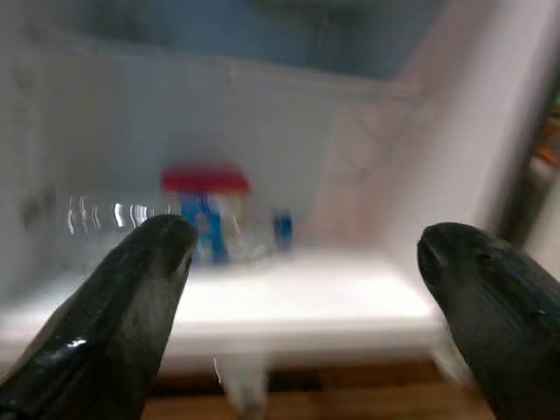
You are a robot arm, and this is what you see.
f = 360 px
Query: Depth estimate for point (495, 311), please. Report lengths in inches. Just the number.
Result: 3
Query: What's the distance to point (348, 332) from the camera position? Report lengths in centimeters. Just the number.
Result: 29
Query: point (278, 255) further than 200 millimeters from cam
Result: yes
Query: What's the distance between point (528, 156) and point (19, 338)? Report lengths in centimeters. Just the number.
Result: 37
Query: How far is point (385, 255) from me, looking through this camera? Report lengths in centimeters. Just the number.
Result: 39
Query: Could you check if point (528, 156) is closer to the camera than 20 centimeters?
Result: no
